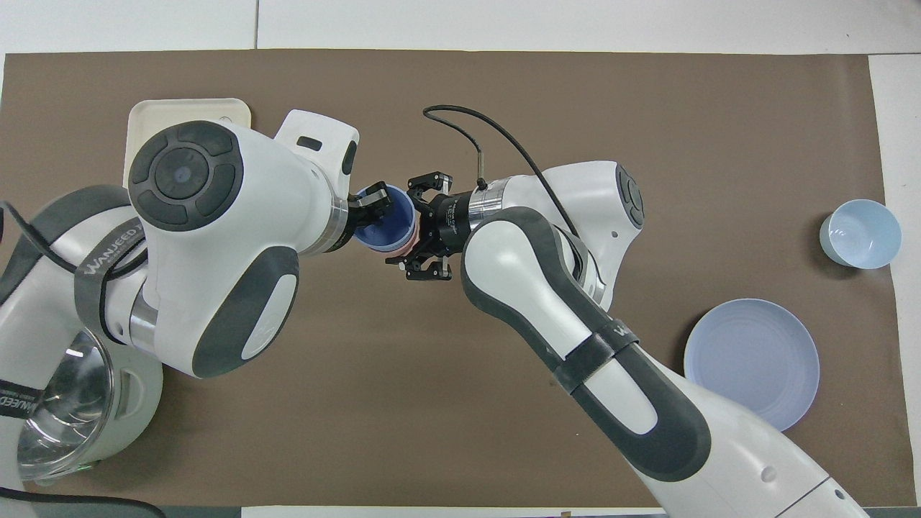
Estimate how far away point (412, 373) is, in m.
0.839
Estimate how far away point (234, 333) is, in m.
0.329
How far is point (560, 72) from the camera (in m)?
0.892
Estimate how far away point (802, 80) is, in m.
0.892
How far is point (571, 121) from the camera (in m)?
0.886
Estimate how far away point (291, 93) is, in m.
0.888
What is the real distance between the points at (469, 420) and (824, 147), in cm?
79.2
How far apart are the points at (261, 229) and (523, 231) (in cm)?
20.4
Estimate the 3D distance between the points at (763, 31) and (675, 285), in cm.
50.6
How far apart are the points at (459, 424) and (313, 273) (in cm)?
35.9
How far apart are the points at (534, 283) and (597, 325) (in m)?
0.060
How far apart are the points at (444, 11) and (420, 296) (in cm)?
52.8
